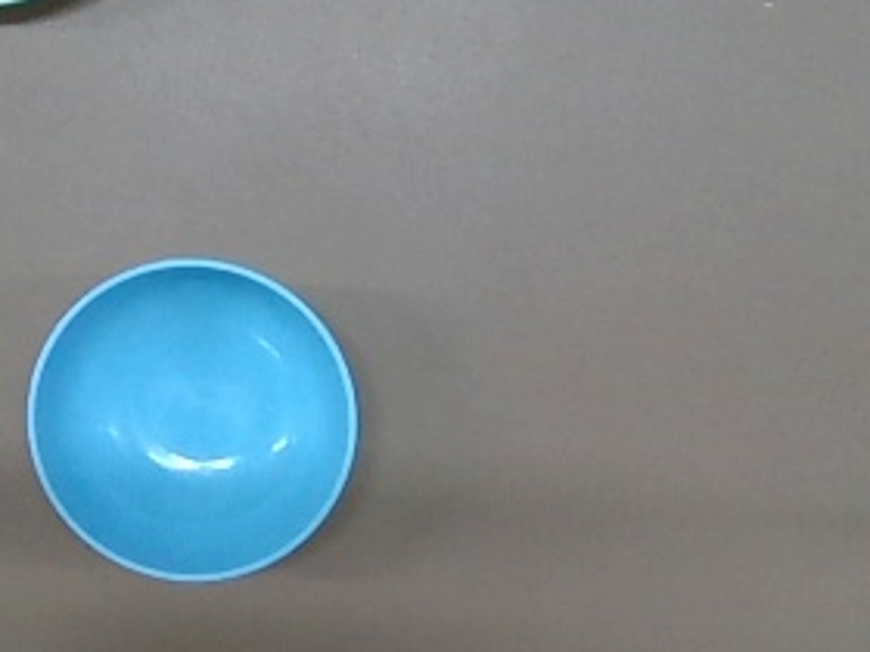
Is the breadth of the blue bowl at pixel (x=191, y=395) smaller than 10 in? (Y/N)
Y
